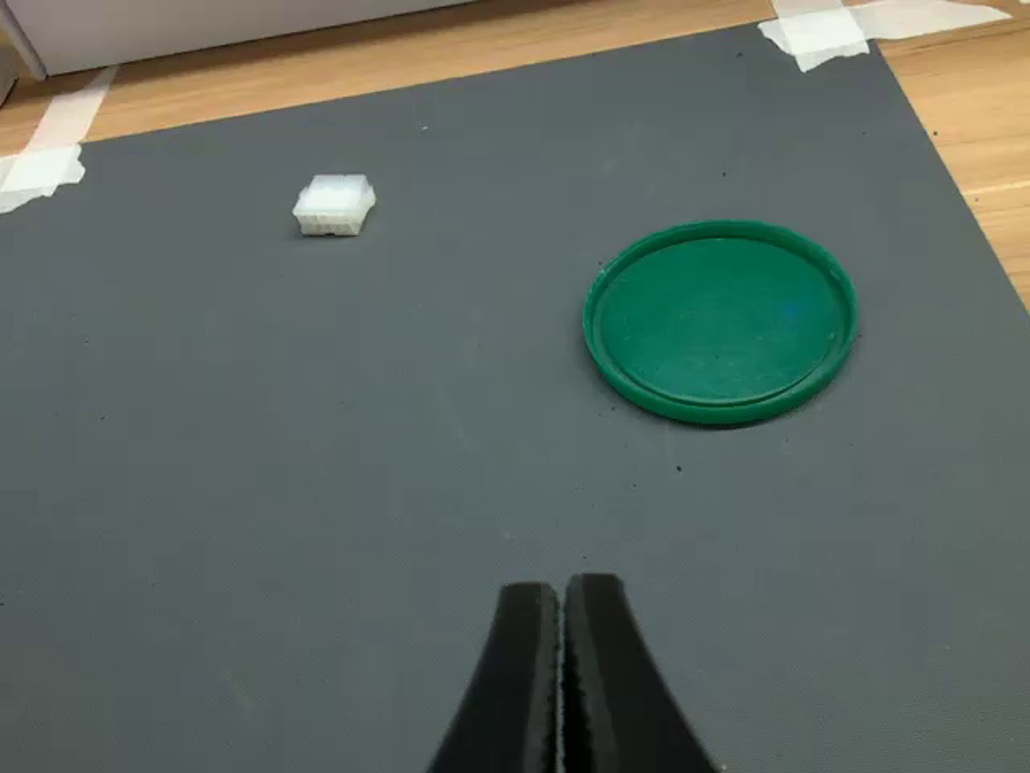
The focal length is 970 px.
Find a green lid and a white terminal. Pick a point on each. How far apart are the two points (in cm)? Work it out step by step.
Green lid: pixel (720, 321), depth ≈ 31.7 cm
White terminal: pixel (333, 205), depth ≈ 39.0 cm
Gap in the image plane ≈ 14.8 cm
Depth gap = 39.0 − 31.7 = 7.3 cm
Distance = √(gap in the image plane² + depth gap²) = √(14.8² + 7.3²) = 16.5 cm
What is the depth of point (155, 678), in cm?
27.5
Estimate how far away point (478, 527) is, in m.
0.287
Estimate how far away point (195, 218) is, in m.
0.414
